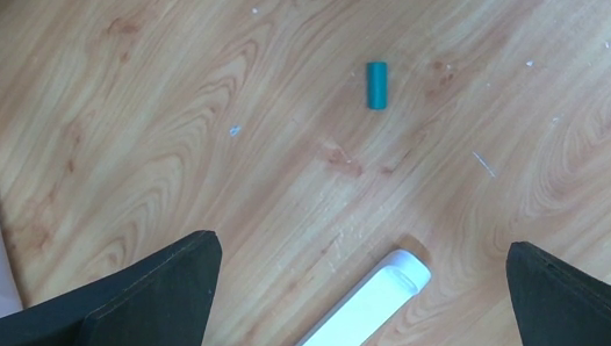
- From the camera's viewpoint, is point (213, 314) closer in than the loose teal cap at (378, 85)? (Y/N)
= N
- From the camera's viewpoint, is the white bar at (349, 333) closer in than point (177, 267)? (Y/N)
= N
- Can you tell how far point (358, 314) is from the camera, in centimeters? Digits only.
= 35
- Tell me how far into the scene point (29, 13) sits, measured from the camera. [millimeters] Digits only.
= 384
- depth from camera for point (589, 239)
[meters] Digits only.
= 0.32
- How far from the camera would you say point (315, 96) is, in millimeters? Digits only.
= 345
